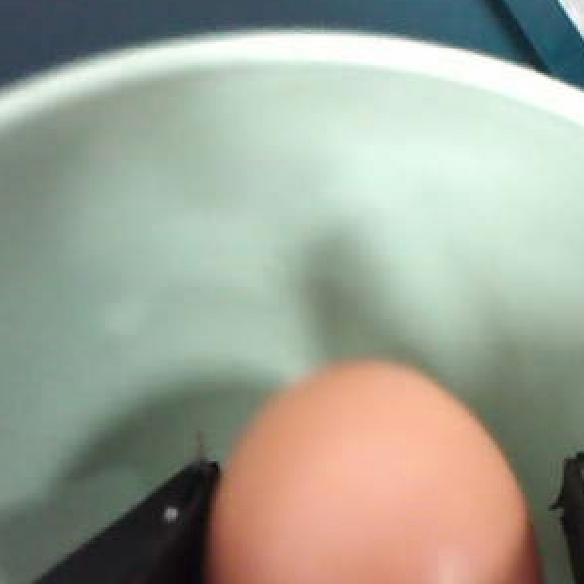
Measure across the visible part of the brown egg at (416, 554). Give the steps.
True size ≈ 3.8 cm
Edge pixels: (206, 554), (537, 554)
Apparent size = 537 - 206 = 331 px
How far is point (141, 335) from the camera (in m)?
0.13
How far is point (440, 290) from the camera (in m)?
0.13
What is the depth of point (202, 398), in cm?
14.0
